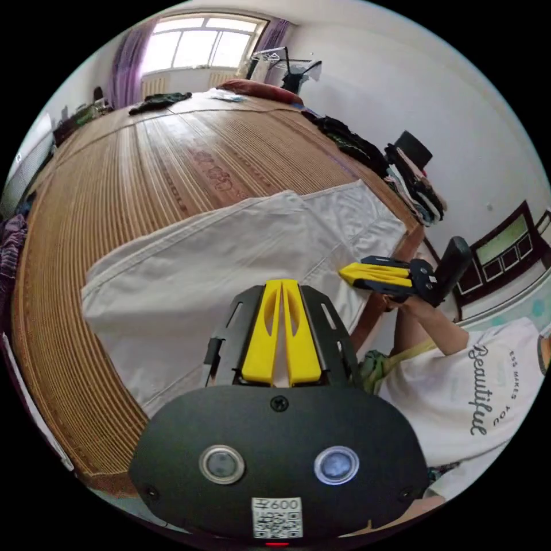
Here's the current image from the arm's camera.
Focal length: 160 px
How far away from the viewer does the point at 213,230 sit?
[A] 2cm [B] 5cm [C] 11cm [D] 23cm
Answer: D
How far away from the viewer does the point at 403,330 sit?
[A] 56cm [B] 27cm [C] 13cm
Answer: A
How far away from the viewer does the point at 212,261 sit?
[A] 22cm [B] 13cm
Answer: A
How far away from the viewer does the point at 175,262 sit?
[A] 20cm [B] 11cm
Answer: A
How far away from the viewer does the point at 282,258 sit?
[A] 26cm [B] 8cm [C] 18cm [D] 12cm
Answer: A
